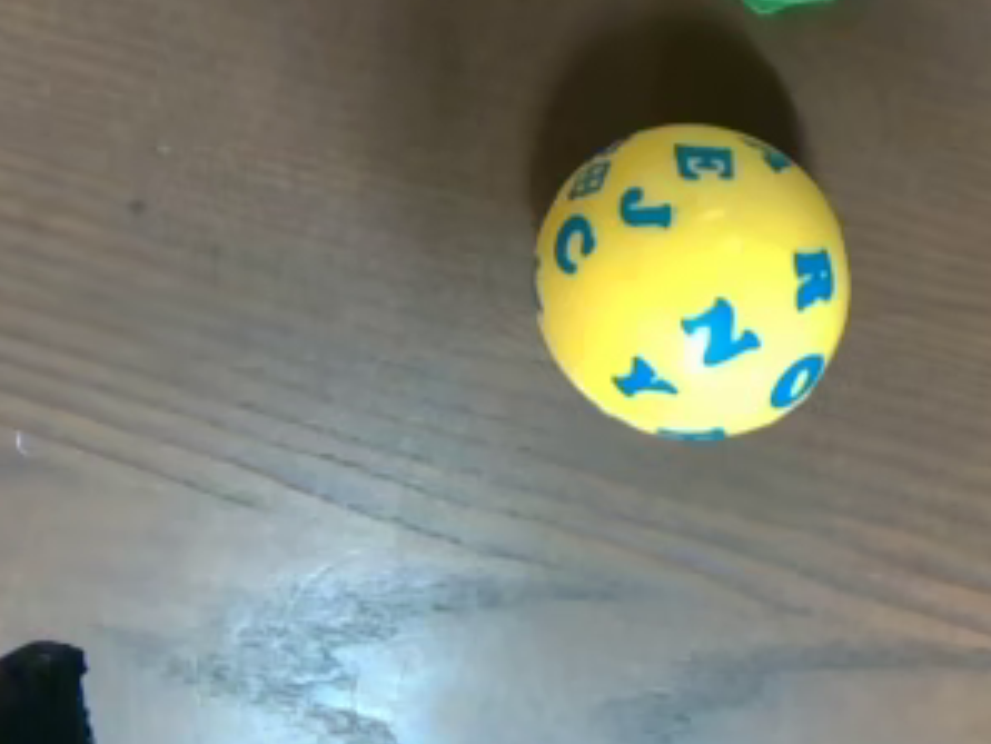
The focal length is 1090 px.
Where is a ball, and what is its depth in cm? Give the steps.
Position in the image: (692, 275)
Edges: (550, 211), (831, 351)
Apparent span = sqrt((831 - 550)^2 + (351 - 211)^2) = 314 px
Real span: about 6.2 cm
Depth = focal length * real span / apparent span = 1090 * 6.2 / 314 = 21.5 cm
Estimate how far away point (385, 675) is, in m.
0.262
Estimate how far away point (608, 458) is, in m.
0.264
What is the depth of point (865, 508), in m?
0.270
